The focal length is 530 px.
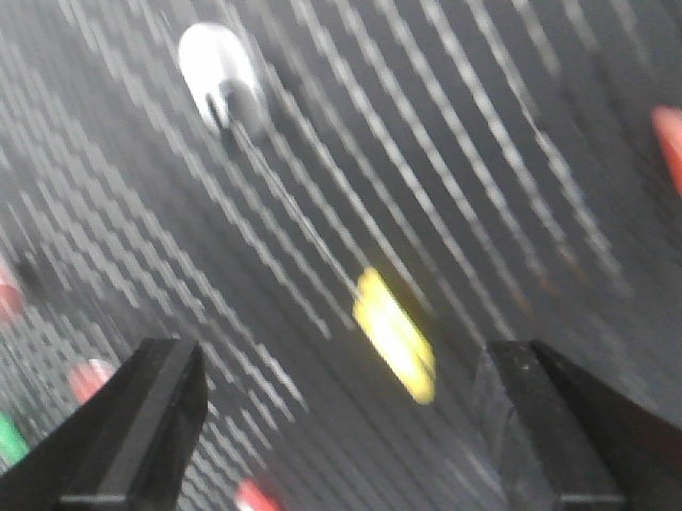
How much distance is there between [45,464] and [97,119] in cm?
28.4

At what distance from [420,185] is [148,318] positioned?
0.222m

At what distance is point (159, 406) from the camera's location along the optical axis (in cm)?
9.0

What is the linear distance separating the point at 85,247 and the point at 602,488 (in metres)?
0.362

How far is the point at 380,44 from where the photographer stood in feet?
0.866

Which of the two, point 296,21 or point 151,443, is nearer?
point 151,443

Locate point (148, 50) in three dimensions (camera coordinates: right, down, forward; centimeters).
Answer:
(-10.5, -10.4, 29.0)

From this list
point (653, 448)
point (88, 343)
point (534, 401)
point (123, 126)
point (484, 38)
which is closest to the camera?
point (653, 448)

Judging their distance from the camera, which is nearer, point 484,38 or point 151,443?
point 151,443

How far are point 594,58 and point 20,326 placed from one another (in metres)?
0.428

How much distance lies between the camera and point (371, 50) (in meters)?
0.266

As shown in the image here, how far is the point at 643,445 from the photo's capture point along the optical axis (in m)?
0.072

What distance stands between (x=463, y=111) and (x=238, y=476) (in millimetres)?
356

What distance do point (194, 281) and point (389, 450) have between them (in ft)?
0.643

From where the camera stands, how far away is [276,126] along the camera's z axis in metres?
0.296

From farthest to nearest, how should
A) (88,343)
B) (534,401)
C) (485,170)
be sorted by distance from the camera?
(88,343) > (485,170) > (534,401)

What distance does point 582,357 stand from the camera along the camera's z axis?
323mm

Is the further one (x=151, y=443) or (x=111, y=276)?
(x=111, y=276)

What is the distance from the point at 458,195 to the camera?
0.290 meters

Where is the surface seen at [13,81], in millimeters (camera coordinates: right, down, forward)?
(-195, -95, 316)

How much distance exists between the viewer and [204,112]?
0.301 m

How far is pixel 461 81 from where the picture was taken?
264 mm

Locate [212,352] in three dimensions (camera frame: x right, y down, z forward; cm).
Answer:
(-9.3, 8.2, 38.5)
